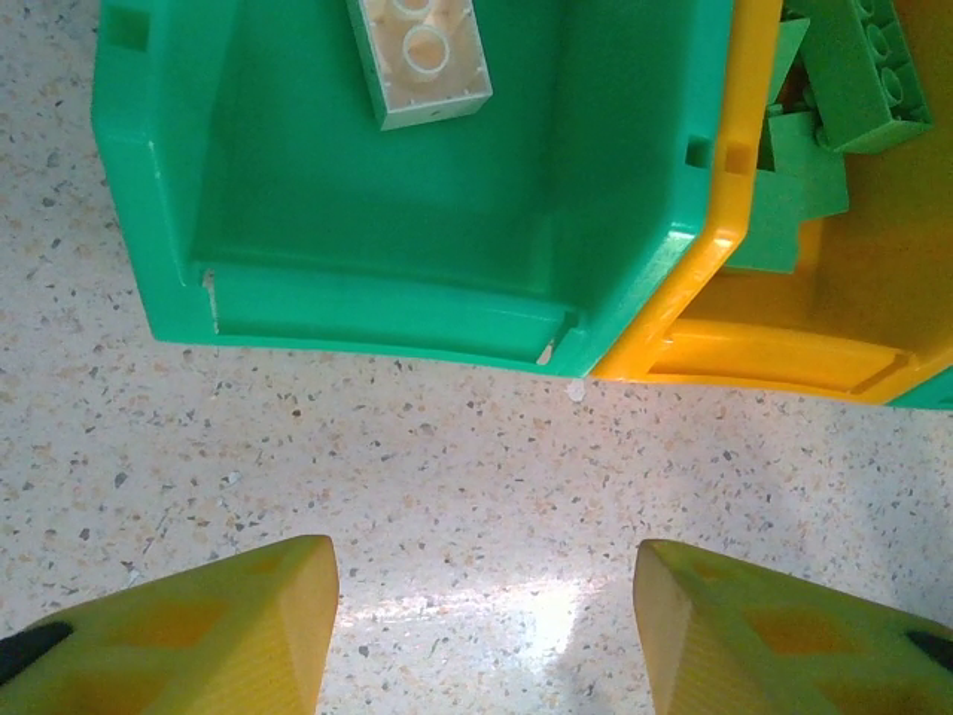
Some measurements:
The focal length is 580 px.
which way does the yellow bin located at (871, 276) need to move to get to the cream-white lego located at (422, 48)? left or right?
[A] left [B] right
[A] left
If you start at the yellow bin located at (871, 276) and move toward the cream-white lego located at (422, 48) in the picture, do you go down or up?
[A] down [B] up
[B] up
